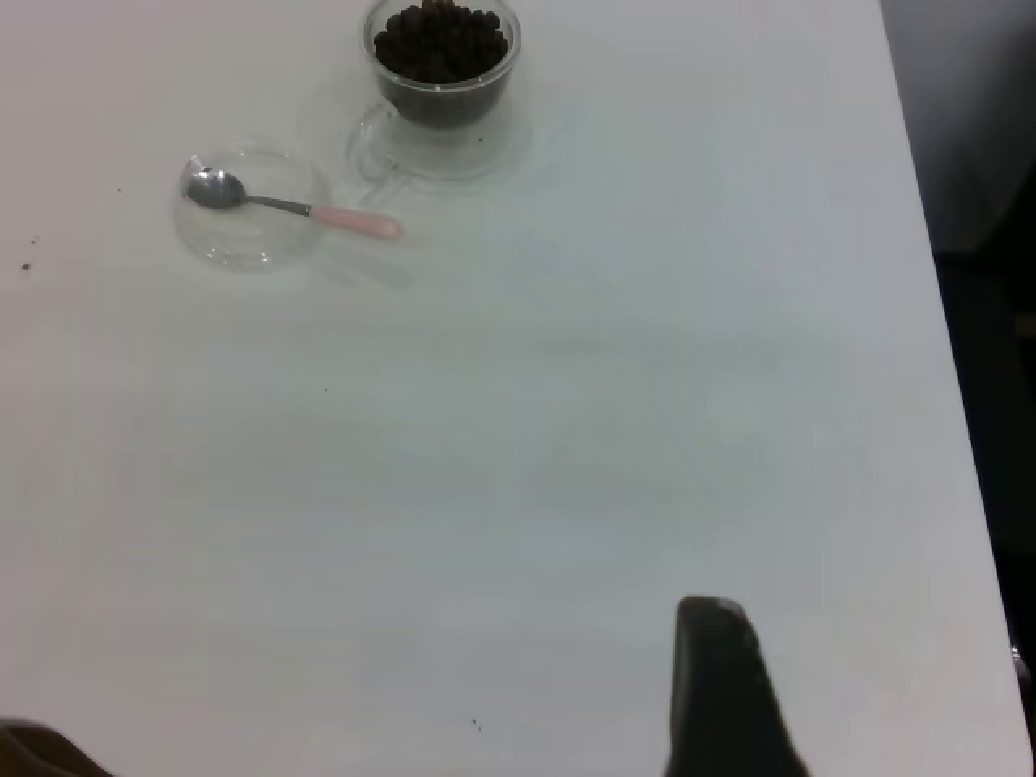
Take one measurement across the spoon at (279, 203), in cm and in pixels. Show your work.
Real size ≈ 13.0 cm
Edges: (183, 182), (401, 230)
Size in pixels = √((401 - 183)² + (230 - 182)²) = 223 px
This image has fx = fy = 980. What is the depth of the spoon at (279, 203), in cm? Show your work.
Depth = focal length × real size / size in pixels = 980 × 13.0 / 223 = 57.1 cm
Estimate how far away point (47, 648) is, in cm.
44.9
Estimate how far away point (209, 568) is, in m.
0.47
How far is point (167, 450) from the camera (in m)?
0.50
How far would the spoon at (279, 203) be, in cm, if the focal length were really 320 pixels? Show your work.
Depth = focal length × real size / size in pixels = 320 × 13.0 / 223 = 18.7 cm
